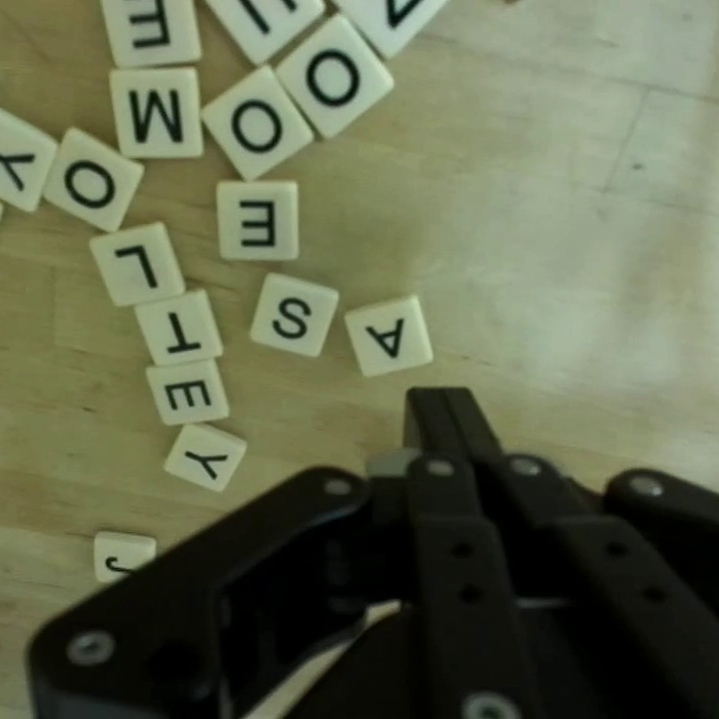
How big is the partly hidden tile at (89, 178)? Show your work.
Physical size ≈ 1.9 cm
Edge pixels: (54, 161), (132, 200)
Size in the image = √((132 − 54)² + (200 − 161)²) = 87 px
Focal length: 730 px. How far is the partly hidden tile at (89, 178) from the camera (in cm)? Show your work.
Distance = focal length × physical size ÷ size in the image = 730 × 1.9 ÷ 87 = 15.9 cm
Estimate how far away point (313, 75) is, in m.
0.154
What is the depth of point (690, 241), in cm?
17.2
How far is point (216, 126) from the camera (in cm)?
16.1
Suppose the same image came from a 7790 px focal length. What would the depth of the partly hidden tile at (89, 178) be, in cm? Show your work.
Distance = focal length × physical size ÷ size in the image = 7790 × 1.9 ÷ 87 = 170.1 cm
